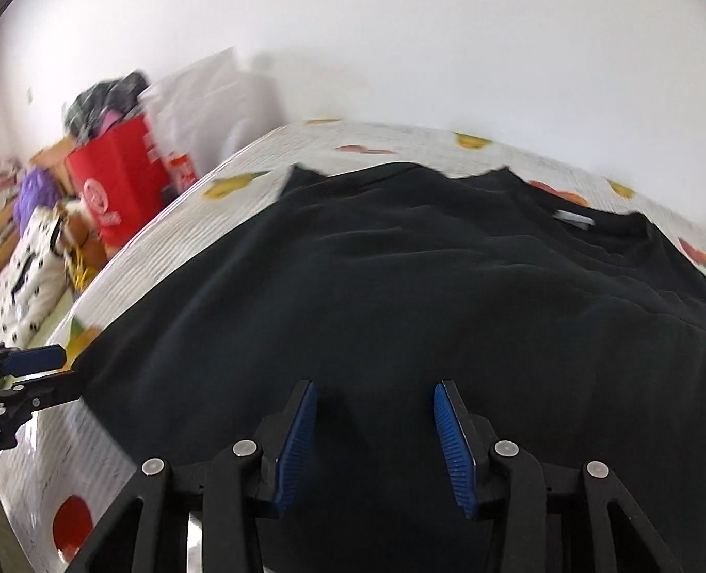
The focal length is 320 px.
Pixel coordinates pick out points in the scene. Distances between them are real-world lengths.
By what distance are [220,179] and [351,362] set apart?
13.09 inches

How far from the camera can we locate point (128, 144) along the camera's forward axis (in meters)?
0.459

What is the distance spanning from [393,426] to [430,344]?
0.140 feet

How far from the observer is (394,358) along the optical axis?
14.2cm

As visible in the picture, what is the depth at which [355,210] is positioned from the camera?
23.5 centimetres

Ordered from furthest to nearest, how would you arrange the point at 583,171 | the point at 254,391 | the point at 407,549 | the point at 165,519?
the point at 583,171, the point at 254,391, the point at 407,549, the point at 165,519

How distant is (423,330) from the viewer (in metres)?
0.149

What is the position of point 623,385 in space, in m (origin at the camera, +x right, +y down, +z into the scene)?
(0.138, 0.048, 0.115)

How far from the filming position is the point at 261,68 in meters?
0.473

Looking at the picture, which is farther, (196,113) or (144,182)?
(144,182)

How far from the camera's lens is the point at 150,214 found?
550 millimetres

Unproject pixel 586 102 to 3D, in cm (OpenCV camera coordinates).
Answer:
(32.5, -27.6, 31.2)

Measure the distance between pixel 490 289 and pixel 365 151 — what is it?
297mm

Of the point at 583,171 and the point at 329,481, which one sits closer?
the point at 329,481

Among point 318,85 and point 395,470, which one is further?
point 318,85

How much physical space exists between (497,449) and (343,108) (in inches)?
21.37

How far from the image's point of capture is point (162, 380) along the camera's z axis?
148 millimetres

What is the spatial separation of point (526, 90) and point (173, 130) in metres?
0.565

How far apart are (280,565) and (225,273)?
0.535ft

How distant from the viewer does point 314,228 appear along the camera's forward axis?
0.217 meters

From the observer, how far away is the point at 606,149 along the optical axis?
0.338 m

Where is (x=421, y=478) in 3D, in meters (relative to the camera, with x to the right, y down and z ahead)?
(0.025, 0.073, 0.104)

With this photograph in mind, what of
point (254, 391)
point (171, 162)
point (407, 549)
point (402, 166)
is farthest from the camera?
point (171, 162)
